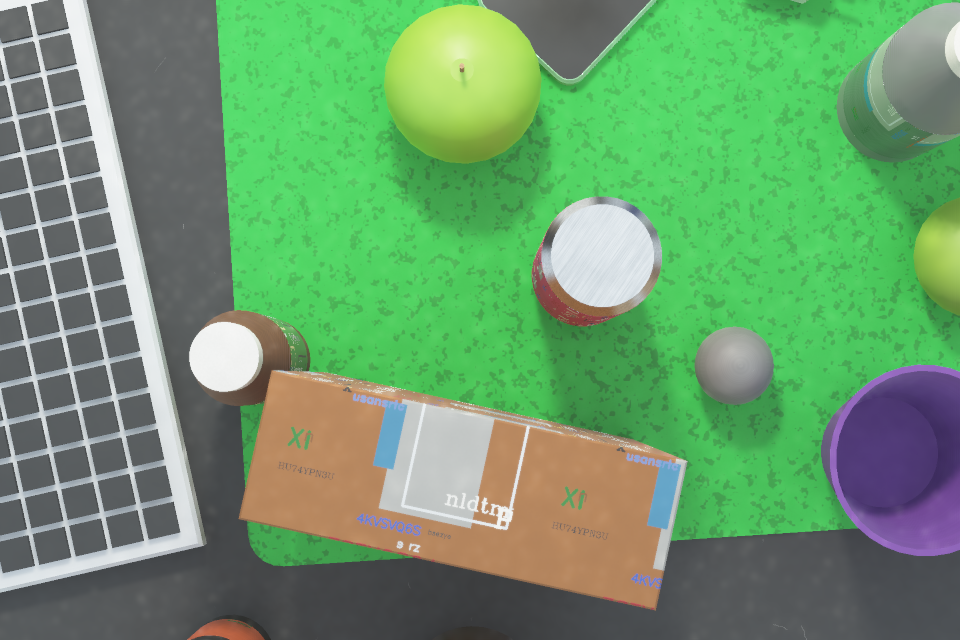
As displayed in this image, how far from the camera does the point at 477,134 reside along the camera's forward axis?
2.463 feet

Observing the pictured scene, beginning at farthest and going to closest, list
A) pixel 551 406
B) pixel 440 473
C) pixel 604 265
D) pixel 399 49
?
1. pixel 551 406
2. pixel 399 49
3. pixel 604 265
4. pixel 440 473

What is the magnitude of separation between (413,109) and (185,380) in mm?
190

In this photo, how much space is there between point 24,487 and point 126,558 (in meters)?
0.063

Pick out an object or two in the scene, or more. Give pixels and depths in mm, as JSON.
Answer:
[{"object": "can", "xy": [596, 261], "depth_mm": 675}, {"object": "ball", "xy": [734, 365], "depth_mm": 768}]

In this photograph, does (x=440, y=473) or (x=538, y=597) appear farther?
(x=538, y=597)

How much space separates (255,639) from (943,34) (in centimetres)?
43.4

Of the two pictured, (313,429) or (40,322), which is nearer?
(313,429)

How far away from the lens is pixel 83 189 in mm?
795

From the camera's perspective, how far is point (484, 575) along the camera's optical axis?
0.804 meters

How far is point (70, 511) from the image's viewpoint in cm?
78.9

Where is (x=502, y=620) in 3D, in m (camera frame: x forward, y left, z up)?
(0.803, -0.012, -0.156)

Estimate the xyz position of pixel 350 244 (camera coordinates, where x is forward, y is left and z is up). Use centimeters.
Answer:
(81.0, 6.8, 3.9)

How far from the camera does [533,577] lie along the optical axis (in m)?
0.592

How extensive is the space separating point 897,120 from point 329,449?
12.63 inches

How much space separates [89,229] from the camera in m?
0.794

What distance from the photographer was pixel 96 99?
799 millimetres

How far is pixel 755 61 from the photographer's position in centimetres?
81.4
